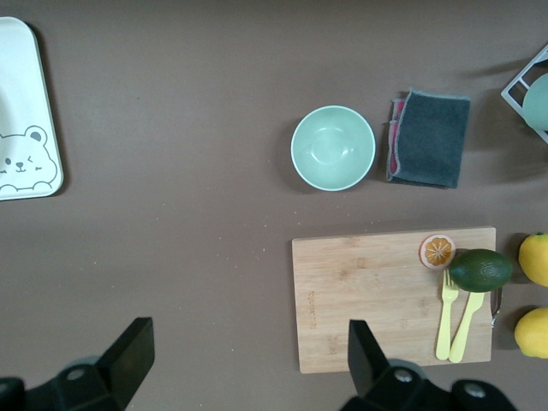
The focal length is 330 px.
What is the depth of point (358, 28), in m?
0.498
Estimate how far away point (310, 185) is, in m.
0.535
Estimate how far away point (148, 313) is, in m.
0.572
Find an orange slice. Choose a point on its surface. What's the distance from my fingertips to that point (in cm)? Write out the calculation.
Where the fingertips would meet: pixel (254, 327), depth: about 16.4 cm
Orange slice: pixel (437, 253), depth: about 53.2 cm
Ahead = object depth - fingertip depth = 53.2 - 16.4 = 36.8 cm
Right of the fingertips: about 27.0 cm
Down from the fingertips: about 1.4 cm
Distance = sqrt(ahead^2 + right^2 + down^2) = sqrt(36.8^2 + 27.0^2 + 1.4^2) = 45.7 cm
